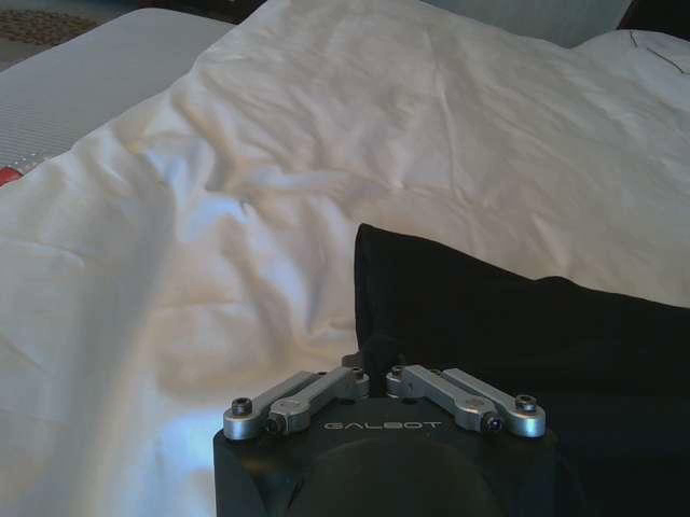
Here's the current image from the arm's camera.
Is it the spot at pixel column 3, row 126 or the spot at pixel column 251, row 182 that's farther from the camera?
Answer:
The spot at pixel column 3, row 126
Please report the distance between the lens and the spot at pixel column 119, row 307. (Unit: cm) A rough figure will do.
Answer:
Roughly 28 cm
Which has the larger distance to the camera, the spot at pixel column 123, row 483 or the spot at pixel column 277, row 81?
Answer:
The spot at pixel column 277, row 81
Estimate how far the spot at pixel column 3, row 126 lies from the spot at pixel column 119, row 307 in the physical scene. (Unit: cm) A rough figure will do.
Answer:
Roughly 66 cm
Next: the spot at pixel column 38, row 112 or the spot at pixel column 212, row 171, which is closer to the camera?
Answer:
The spot at pixel column 212, row 171
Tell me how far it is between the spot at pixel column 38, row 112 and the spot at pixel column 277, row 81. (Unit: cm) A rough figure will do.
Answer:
Roughly 49 cm
